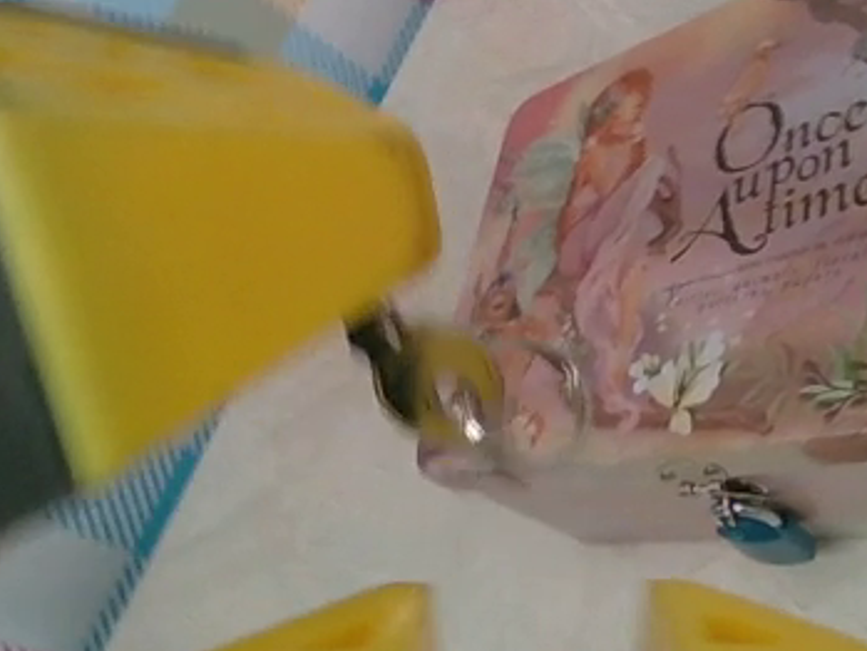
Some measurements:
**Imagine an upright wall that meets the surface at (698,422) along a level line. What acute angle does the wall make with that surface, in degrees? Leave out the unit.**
88

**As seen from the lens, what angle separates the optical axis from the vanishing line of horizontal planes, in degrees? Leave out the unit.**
31

